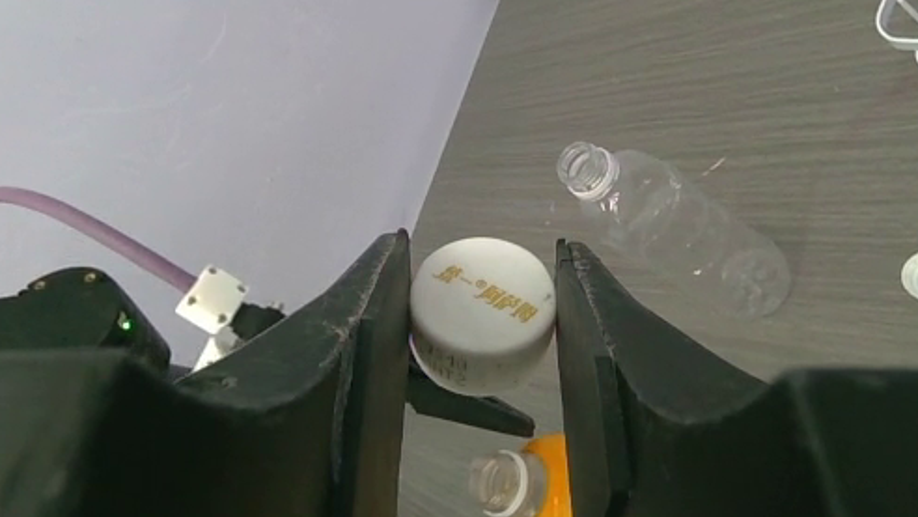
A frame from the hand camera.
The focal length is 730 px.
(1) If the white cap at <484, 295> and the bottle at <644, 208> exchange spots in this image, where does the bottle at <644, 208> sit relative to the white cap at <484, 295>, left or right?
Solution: left
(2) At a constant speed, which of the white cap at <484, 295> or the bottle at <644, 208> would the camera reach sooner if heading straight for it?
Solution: the white cap
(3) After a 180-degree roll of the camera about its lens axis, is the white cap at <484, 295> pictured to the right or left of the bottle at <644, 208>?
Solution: right
